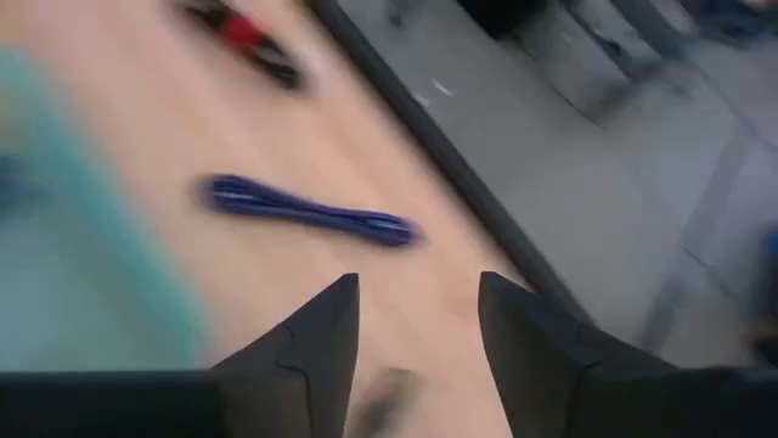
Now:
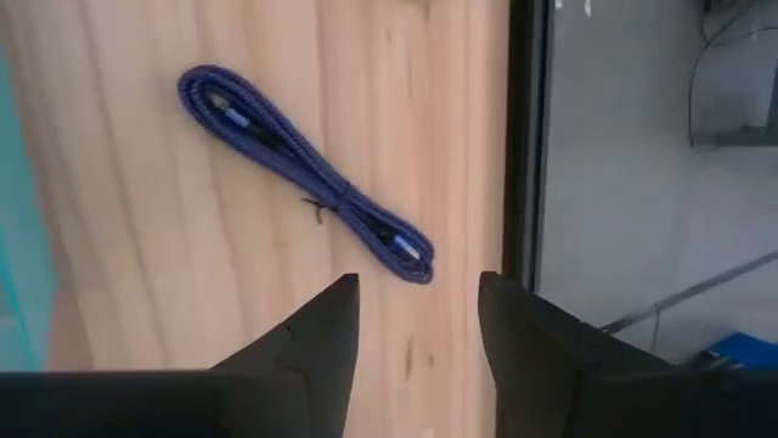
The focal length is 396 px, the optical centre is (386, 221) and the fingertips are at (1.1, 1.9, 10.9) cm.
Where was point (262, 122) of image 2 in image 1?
[259, 194]
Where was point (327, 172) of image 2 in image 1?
[309, 204]
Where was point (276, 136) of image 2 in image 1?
[269, 197]
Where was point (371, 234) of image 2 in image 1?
[351, 224]
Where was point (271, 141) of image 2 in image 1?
[267, 201]
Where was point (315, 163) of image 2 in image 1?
[297, 201]
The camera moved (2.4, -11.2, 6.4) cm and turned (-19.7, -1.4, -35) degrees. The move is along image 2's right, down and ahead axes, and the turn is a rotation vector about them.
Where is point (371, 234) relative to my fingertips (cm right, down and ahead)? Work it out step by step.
Same point in image 1: (351, 224)
Lens distortion: small
Without the rotation = (351, 224) rotated by (19.7, 1.4, 35) degrees = (406, 72)
Parallax in y = 72 - 234 = -162 px
Pixels from centre = 72 - 221 = -149 px
Depth = (focal length × move down - pixels from centre × move ahead) / parallax = (396 × (-11.2) - (-149) × 6.4) / (-162) = (-4435.2 - (-953.6)) / (-162) = -3481.6 / (-162) = 21.5 cm
Right of the camera = (x - centre x) × depth / focal length = (371 - 386) × 21.5 / 396 = -0.8 cm
Down from the camera = (y - centre y) × depth / focal length = (234 - 221) × 21.5 / 396 = 0.7 cm
From the fingertips = (right, down, depth) - fingertips = (-0.8, 0.7, 21.5) - (1.1, 1.9, 10.9) = (-1.9, -1.2, 10.6) cm
Between the fingers? no
